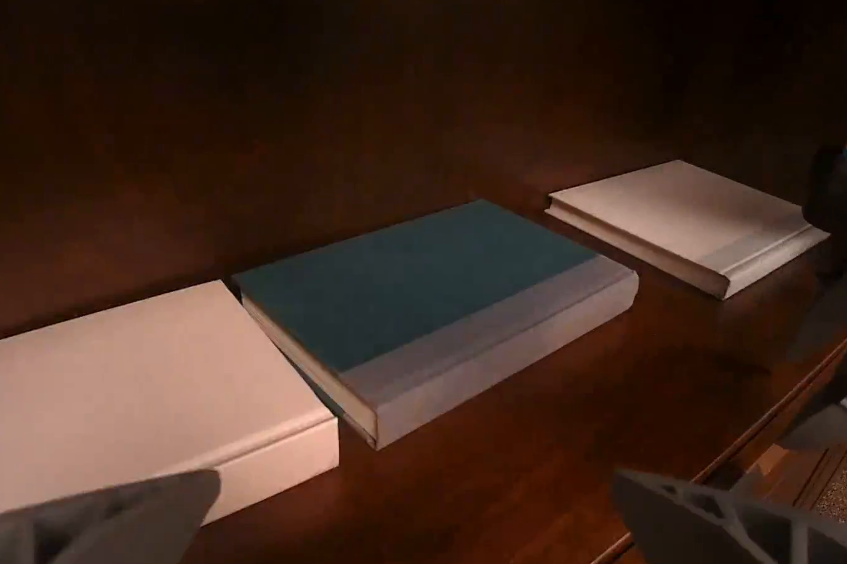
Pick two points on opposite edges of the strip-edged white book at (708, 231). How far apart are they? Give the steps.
Actual size ≈ 20.6 cm
Edge pixels: (583, 184), (789, 263)
Apparent size = sqrt((789 - 583)^2 + (263 - 184)^2) = 221 px
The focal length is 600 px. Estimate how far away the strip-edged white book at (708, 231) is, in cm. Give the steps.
Depth = focal length * actual size / apparent size = 600 * 20.6 / 221 = 55.9 cm
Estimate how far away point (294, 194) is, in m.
0.414
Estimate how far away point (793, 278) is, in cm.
51.3
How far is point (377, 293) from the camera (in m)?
0.393
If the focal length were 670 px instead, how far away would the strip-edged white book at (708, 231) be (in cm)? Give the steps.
Depth = focal length * actual size / apparent size = 670 * 20.6 / 221 = 62.5 cm
